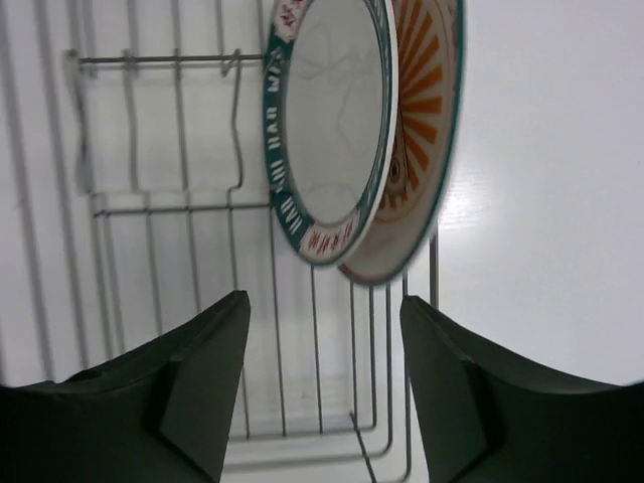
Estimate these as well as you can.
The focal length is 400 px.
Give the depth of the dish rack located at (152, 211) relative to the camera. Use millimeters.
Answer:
309 millimeters
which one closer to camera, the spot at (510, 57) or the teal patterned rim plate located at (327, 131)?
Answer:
The teal patterned rim plate located at (327, 131)
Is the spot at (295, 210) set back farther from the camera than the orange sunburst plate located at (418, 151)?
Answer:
Yes
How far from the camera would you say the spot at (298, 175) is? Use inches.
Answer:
10.8 inches
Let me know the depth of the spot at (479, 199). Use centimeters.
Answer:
33.8 centimeters
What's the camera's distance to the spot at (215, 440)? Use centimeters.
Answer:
10.8 centimeters
